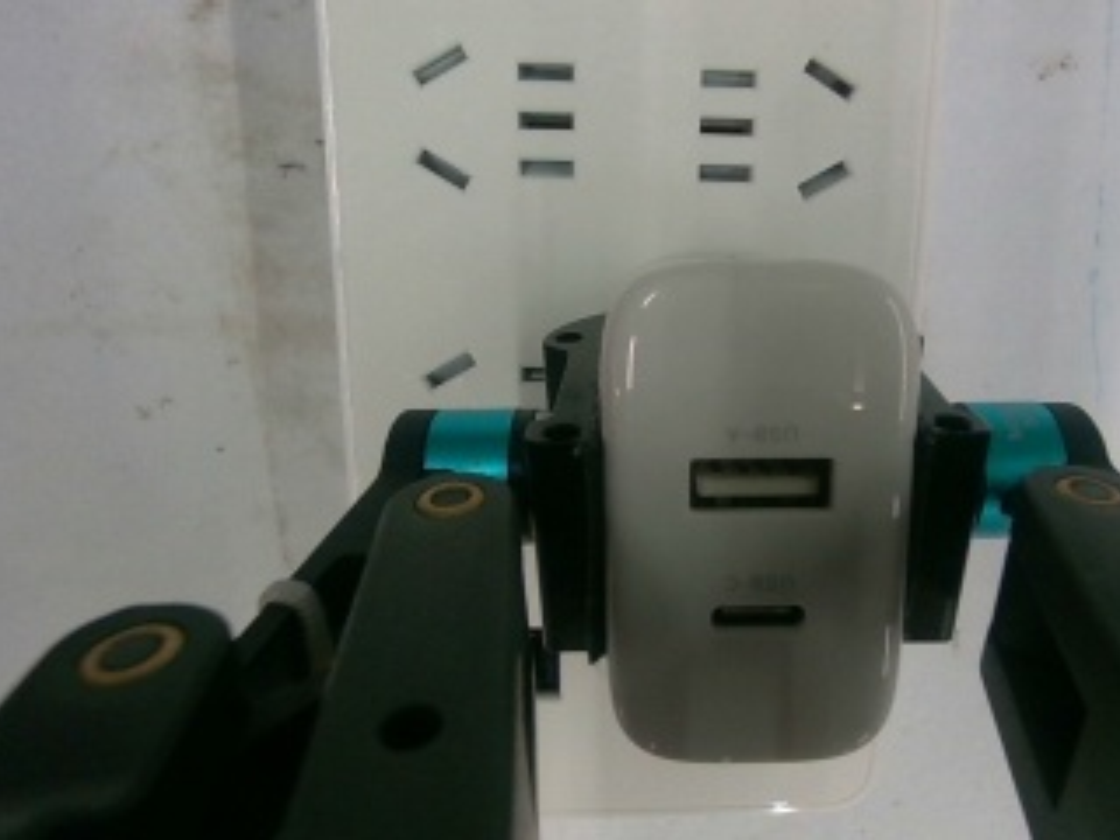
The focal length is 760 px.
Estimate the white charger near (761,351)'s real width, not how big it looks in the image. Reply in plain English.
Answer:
Just about 3.3 centimeters.
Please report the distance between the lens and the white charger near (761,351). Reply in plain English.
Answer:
Roughly 7.9 centimeters.
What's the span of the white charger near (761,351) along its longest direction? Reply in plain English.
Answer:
Roughly 5.7 centimeters at its longest.
